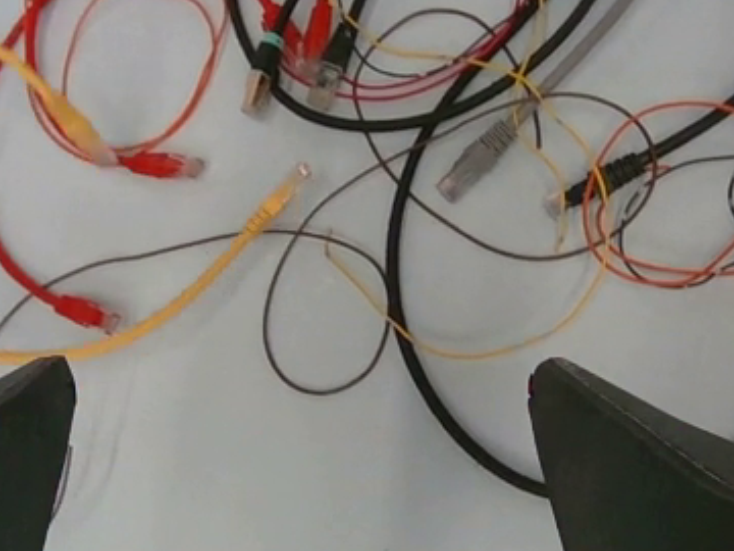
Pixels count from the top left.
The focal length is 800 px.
(1) the depth at point column 9, row 37?
Solution: ~47.2cm.
(2) Could you estimate how far point column 107, row 33 is from the camera?
Solution: ~45.8cm.
(3) is point column 520, row 364 nearer to camera compared to point column 184, row 235
Yes or no?
Solution: Yes.
(4) How far away does point column 698, row 80 sit from the point where this was shot?
Solution: ~36.5cm.
(5) What depth does the camera see point column 726, row 515 at?
Solution: ~8.4cm.
(6) Please report the distance between the lens and point column 74, row 284.
Solution: ~42.0cm.
